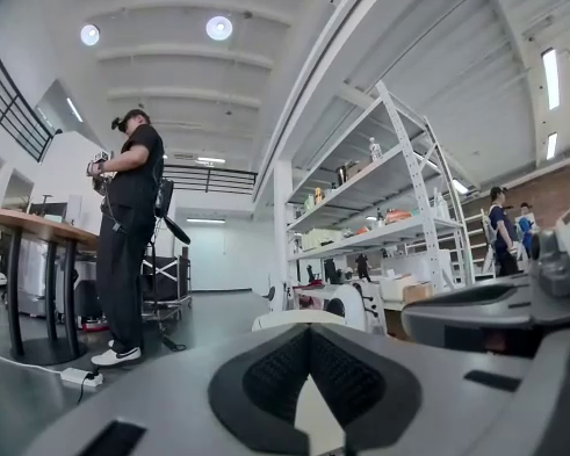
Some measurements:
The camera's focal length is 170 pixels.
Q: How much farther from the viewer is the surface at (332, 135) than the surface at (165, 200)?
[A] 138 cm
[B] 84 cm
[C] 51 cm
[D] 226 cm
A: A
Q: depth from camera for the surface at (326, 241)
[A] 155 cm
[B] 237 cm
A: A
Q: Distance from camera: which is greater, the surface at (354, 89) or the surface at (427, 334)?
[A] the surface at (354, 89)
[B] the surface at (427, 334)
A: A
